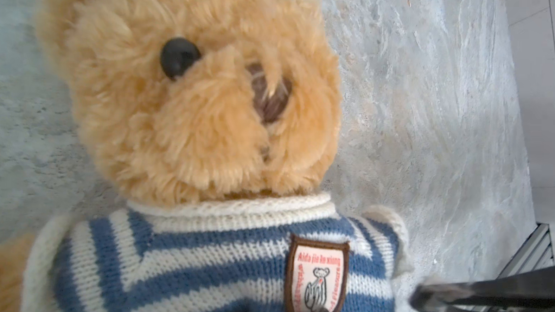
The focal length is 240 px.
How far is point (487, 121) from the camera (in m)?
0.40
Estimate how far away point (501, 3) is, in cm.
45.1
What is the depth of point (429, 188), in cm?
30.3
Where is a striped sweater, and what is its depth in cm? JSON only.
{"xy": [147, 277], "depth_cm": 9.1}
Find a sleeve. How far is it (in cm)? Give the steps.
Position in the image: (84, 258)
Endpoints: (27, 265), (125, 300)
Apparent size = √((125 − 27)² + (300 − 265)²) = 104 px
Actual size ≈ 3.8 cm
Distance from the camera = focal length × actual size / apparent size = 240 × 3.8 / 104 = 8.8 cm
